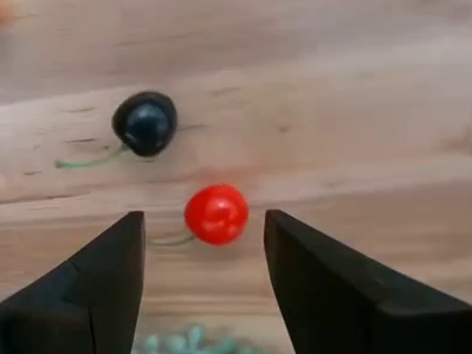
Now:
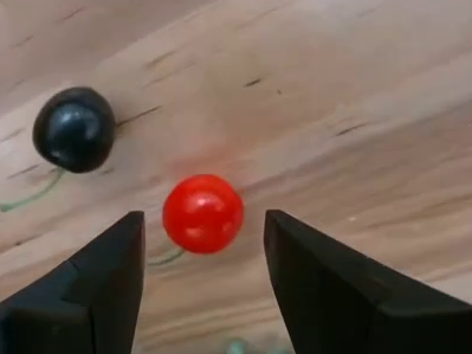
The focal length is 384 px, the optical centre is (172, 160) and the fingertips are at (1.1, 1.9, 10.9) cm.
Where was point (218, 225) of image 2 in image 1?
[227, 225]
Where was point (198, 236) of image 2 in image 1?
[210, 229]
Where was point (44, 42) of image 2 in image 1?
[140, 50]
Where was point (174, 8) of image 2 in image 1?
[246, 60]
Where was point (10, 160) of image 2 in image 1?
[72, 128]
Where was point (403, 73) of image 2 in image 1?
[384, 155]
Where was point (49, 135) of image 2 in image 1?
[128, 121]
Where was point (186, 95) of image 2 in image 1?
[231, 123]
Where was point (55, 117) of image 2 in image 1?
[137, 110]
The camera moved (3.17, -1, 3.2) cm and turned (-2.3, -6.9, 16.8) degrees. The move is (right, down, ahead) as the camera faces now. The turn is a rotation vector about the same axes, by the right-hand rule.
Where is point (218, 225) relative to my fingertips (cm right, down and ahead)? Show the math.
Match in image 1: (227, 225)
Lens distortion: small
Without the rotation = (227, 225) rotated by (2.3, 6.9, -16.8) degrees = (289, 185)
Disparity in x = 289 - 218 = 71 px
Pixels from centre = 289 - 172 = 117 px
Depth = (focal length * move right - pixels from centre * move ahead) / disparity = (384 * 3.17 - 117 * 3.2) / 71 = (1217.28 - 374.4) / 71 = 842.88 / 71 = 11.9 cm
Right of the camera = (x - centre x) * depth / focal length = (218 - 172) * 11.9 / 384 = 1.4 cm
Down from the camera = (y - centre y) * depth / focal length = (225 - 160) * 11.9 / 384 = 2.0 cm
From the fingertips = (right, down, depth) - fingertips = (1.4, 2.0, 11.9) - (1.1, 1.9, 10.9) = (0.3, 0.1, 1.0) cm
Would closing now pinch that exact spot? maybe
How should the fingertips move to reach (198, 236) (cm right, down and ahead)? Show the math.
Match in image 1: (210, 229)
Lens distortion: small
Without the rotation = (210, 229) rotated by (2.3, 6.9, -16.8) degrees = (273, 194)
Disparity in x = 273 - 198 = 75 px
Pixels from centre = 273 - 172 = 101 px
Depth = (focal length * move right - pixels from centre * move ahead) / disparity = (384 * 3.17 - 101 * 3.2) / 75 = (1217.28 - 323.2) / 75 = 894.08 / 75 = 11.9 cm
Right of the camera = (x - centre x) * depth / focal length = (198 - 172) * 11.9 / 384 = 0.8 cm
Down from the camera = (y - centre y) * depth / focal length = (236 - 160) * 11.9 / 384 = 2.4 cm
From the fingertips = (right, down, depth) - fingertips = (0.8, 2.4, 11.9) - (1.1, 1.9, 10.9) = (-0.3, 0.5, 1.0) cm
Would closing now pinch that exact spot? maybe
